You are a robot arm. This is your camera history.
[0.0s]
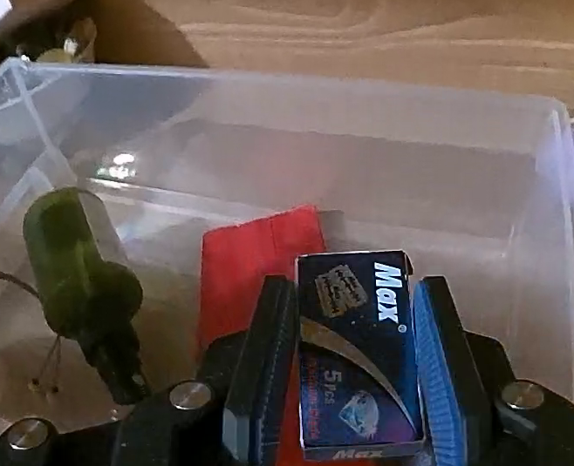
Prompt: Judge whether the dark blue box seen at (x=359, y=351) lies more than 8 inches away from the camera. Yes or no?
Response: no

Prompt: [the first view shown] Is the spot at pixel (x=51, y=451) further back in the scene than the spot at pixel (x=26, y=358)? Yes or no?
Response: no

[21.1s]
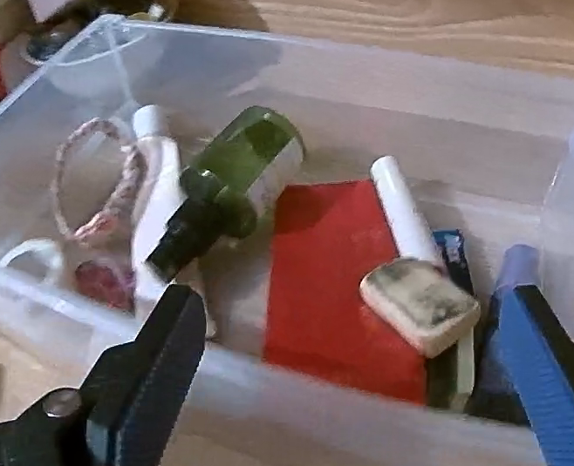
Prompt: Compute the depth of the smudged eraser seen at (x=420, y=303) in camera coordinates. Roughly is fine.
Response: around 7 inches

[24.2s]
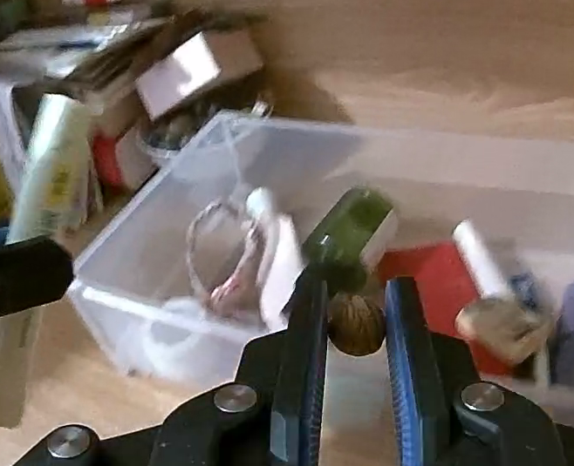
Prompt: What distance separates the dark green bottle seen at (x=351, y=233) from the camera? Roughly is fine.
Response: around 12 inches

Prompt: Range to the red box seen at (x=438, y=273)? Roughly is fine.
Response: around 12 inches

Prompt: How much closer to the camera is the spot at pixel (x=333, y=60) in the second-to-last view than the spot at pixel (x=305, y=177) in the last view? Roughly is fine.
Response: 5 inches

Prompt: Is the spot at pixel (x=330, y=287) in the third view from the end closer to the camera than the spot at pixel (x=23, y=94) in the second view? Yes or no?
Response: yes

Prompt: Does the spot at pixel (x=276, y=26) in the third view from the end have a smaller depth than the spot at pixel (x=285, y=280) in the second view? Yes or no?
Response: no

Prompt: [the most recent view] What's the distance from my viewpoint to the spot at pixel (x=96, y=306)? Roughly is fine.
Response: around 10 inches

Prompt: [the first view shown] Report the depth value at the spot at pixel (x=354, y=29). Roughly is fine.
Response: around 11 inches

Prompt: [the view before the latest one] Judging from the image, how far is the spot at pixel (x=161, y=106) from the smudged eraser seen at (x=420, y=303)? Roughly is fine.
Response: around 8 inches

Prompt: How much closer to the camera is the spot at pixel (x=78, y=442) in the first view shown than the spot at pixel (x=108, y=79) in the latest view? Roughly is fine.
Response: 12 inches

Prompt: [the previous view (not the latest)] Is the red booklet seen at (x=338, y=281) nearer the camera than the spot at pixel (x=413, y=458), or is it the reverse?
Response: the spot at pixel (x=413, y=458)

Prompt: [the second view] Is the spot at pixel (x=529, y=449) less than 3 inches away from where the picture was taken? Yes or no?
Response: no

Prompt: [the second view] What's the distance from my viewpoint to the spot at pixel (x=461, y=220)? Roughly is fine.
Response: around 10 inches

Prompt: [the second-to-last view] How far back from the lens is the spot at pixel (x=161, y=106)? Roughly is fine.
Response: around 12 inches

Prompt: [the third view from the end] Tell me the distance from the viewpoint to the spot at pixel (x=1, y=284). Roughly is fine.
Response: around 10 inches

